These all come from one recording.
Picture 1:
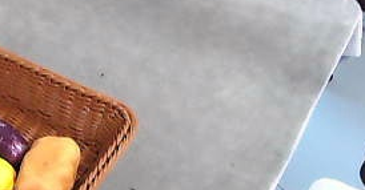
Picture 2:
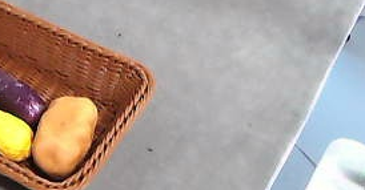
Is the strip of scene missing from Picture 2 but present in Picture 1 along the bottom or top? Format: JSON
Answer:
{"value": "top"}
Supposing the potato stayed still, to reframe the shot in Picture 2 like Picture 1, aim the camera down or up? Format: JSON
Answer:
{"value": "up"}
